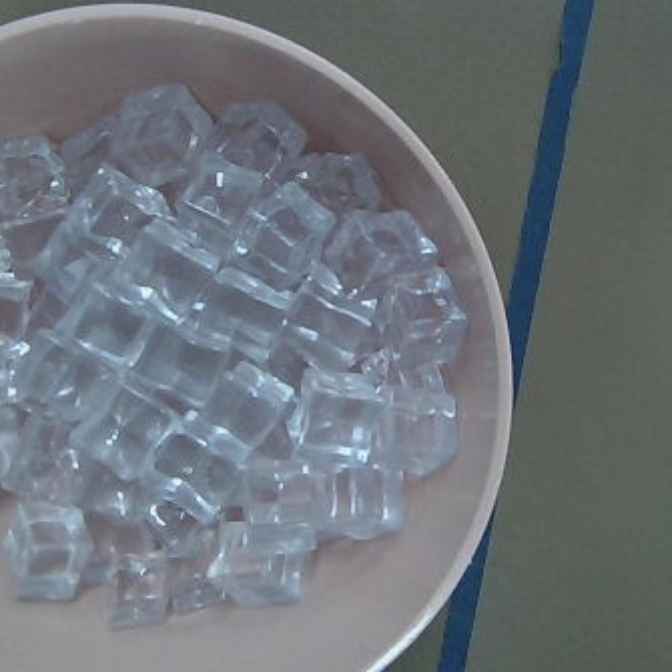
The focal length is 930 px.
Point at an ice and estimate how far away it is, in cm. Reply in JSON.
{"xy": [47, 542], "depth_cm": 29.8}
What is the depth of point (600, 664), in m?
0.344
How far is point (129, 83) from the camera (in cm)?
28.3
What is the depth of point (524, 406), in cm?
33.9
